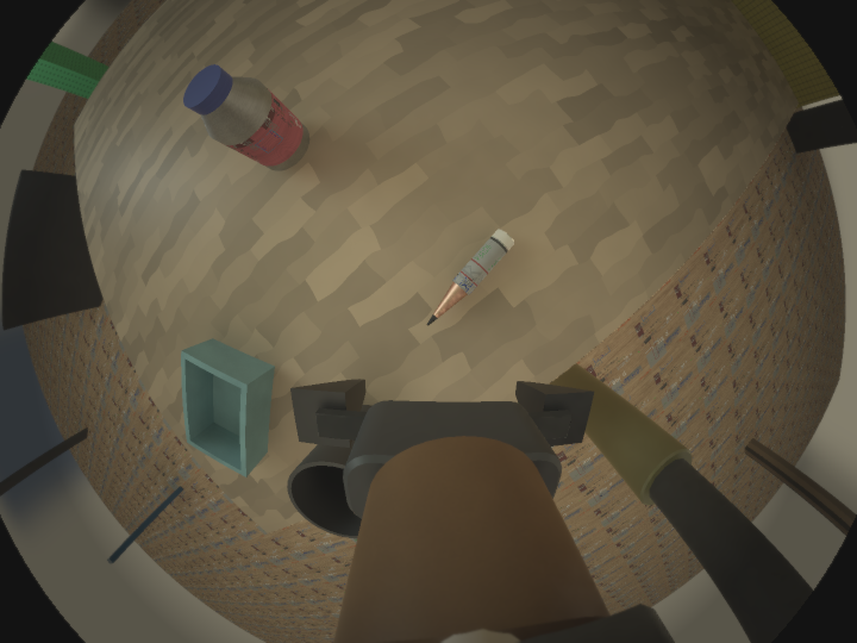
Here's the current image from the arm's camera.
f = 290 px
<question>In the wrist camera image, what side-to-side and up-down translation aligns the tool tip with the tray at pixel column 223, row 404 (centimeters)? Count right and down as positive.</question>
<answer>-22.4, 6.4</answer>
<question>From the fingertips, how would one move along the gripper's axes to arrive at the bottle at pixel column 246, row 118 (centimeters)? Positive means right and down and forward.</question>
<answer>-11.9, -16.6, -0.8</answer>
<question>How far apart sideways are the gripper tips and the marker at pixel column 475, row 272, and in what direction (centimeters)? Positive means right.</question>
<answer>2.6</answer>
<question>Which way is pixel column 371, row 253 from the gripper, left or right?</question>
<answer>left</answer>
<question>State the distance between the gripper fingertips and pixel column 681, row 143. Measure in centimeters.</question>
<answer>35.2</answer>
